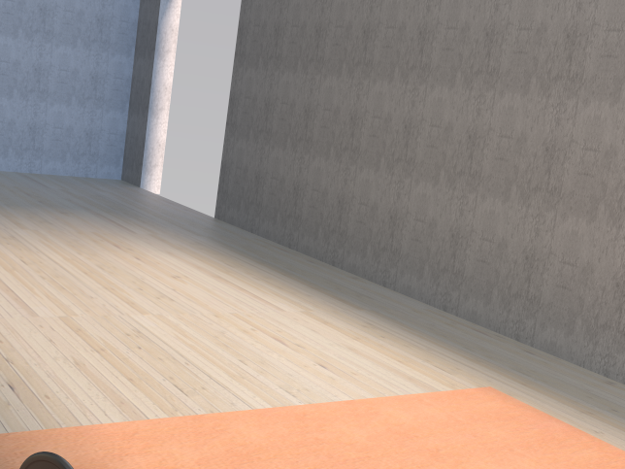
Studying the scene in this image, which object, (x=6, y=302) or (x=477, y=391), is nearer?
(x=477, y=391)

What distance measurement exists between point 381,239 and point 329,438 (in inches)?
95.6

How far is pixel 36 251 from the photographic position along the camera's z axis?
14.4 ft

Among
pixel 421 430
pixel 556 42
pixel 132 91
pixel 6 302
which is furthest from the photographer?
pixel 132 91

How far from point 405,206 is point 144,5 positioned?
407 cm

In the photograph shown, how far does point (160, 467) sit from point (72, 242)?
2.86m

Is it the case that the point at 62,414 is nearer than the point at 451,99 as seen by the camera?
Yes

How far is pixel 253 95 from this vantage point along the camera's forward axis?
237 inches

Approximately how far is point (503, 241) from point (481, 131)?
0.56 meters

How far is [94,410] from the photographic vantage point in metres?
2.44

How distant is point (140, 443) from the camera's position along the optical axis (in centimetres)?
225

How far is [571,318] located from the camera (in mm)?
3713

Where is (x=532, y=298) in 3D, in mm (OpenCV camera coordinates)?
(1000, 292, 3898)

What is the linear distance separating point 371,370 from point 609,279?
44.5 inches

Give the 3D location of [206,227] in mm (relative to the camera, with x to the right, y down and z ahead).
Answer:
(-732, -46, 5939)

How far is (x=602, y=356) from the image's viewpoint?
3.58 metres

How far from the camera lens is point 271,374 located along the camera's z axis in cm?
298

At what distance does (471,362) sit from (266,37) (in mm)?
3212

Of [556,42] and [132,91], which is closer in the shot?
[556,42]

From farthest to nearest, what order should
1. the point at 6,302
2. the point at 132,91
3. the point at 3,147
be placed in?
the point at 132,91, the point at 3,147, the point at 6,302

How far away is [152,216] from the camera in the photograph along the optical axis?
611 centimetres

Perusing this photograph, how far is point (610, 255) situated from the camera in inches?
140

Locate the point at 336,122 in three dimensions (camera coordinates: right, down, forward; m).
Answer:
(0.14, -0.67, 5.20)
